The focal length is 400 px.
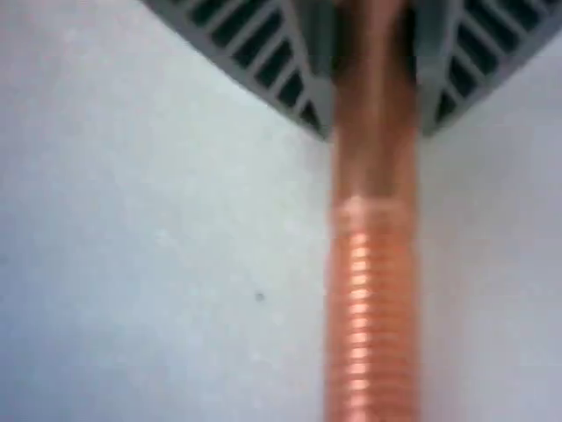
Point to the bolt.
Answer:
(373, 291)

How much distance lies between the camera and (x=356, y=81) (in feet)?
0.279

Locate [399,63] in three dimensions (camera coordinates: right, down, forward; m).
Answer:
(0.027, -0.030, 0.085)

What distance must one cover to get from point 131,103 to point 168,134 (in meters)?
0.011

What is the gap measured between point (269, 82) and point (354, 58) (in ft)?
0.064

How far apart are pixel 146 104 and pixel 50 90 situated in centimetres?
2.3

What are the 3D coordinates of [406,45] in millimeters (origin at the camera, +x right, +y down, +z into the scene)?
(28, -34, 85)

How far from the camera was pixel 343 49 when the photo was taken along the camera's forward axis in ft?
0.279

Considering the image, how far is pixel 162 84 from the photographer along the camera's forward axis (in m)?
0.097

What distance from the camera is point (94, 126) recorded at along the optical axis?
0.323ft

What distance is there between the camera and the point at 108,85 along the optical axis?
0.320 ft

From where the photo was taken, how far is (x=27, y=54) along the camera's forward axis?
9.7cm

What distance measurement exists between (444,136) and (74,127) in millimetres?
91

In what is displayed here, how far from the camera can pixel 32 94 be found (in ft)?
0.319

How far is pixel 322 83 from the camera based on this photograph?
79mm
